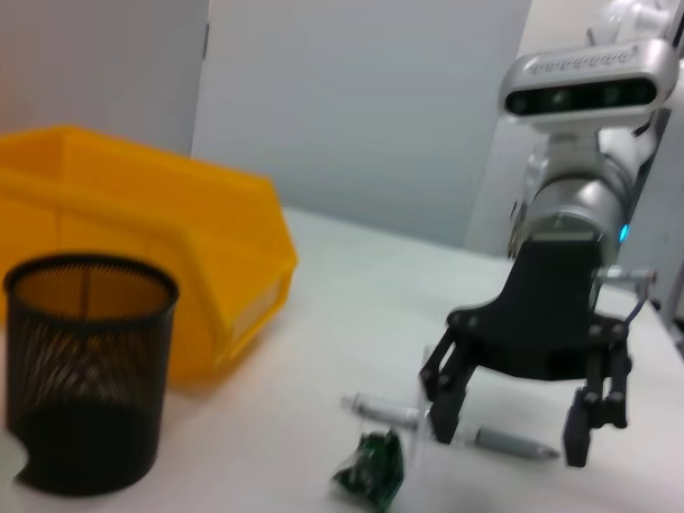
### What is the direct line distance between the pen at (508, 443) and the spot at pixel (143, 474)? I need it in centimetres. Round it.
I'd say 23 cm.

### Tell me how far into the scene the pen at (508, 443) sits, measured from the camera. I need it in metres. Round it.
Depth: 0.46 m.

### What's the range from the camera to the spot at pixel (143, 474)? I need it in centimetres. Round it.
Close to 37 cm.

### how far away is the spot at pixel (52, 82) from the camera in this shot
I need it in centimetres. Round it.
Depth: 58 cm.

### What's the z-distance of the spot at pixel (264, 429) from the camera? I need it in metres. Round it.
I'd estimate 0.43 m.

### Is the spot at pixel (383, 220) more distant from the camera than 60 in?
no

